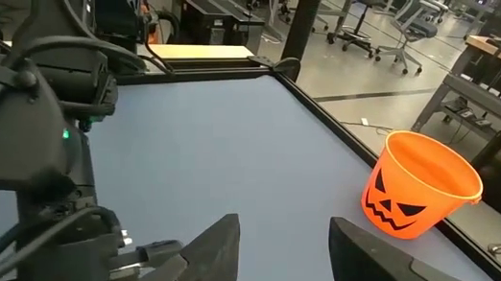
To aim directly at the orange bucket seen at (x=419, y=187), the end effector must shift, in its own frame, down.
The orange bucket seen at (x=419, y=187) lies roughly 36.7 cm from the fingertips.
